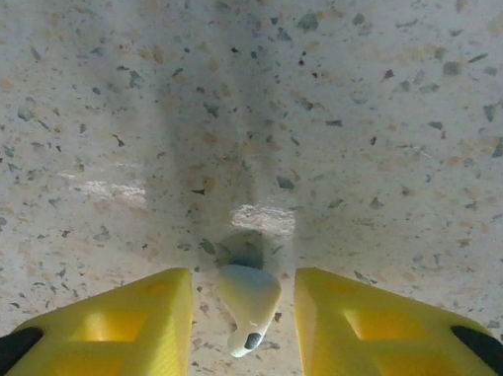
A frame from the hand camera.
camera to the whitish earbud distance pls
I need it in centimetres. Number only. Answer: 9.1
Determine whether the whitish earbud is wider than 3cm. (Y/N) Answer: N
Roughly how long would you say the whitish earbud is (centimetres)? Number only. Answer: 1.9
